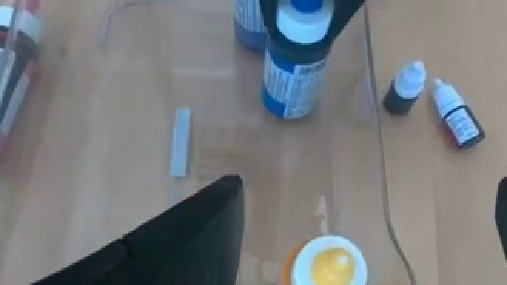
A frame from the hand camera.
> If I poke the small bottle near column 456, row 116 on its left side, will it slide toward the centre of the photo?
no
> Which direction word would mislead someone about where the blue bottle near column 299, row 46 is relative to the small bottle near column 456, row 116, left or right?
right
